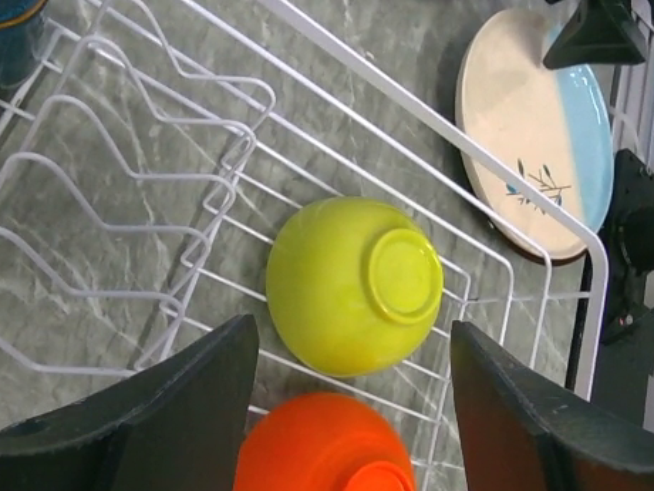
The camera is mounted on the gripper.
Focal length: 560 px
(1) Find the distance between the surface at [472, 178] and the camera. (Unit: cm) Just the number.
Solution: 40.4
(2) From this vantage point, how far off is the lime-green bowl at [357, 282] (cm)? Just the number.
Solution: 28.9
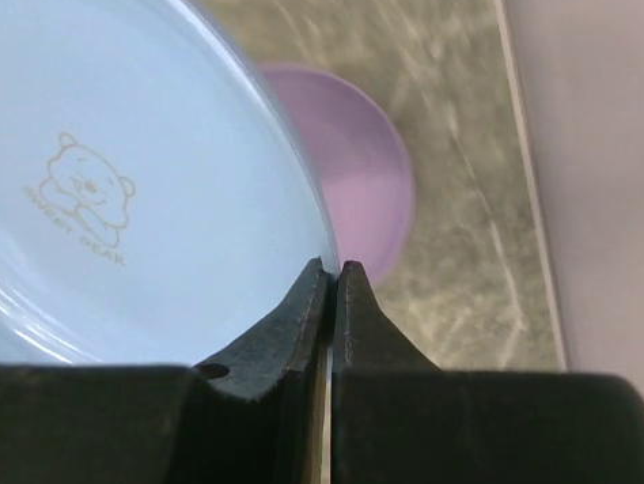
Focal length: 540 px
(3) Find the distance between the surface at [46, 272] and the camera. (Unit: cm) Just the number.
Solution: 20.9
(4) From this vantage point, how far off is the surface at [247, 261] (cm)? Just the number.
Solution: 16.6
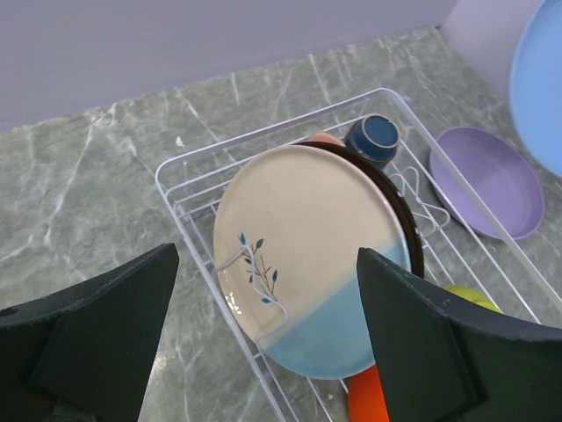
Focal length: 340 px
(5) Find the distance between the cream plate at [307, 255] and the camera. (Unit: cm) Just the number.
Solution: 30.2
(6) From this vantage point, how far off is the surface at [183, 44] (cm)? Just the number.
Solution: 44.2
